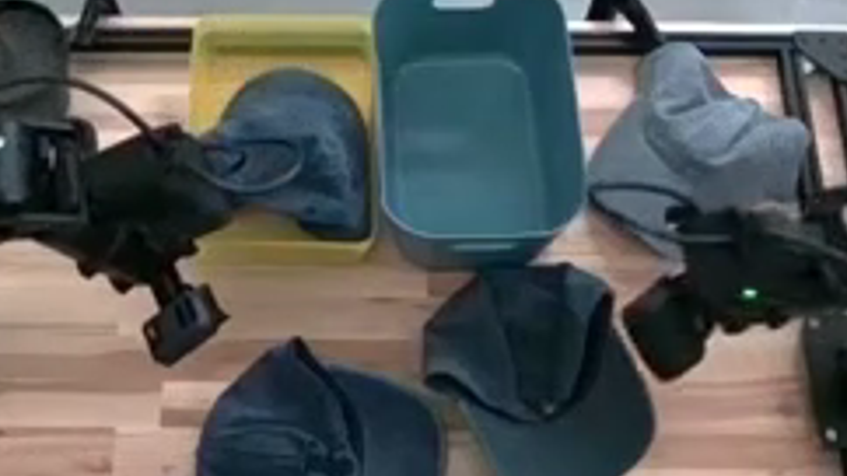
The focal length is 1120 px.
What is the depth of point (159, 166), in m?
0.737
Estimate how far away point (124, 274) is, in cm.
84.1
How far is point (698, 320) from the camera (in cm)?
83.1
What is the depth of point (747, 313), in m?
0.815
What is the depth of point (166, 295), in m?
0.848
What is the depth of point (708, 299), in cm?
83.6
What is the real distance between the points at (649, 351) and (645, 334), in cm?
1.4
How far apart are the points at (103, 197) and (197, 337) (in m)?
0.136
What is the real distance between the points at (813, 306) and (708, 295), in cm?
8.5
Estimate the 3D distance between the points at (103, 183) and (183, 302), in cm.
12.5
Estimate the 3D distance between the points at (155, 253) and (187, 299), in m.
0.045
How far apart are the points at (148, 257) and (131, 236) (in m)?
0.031
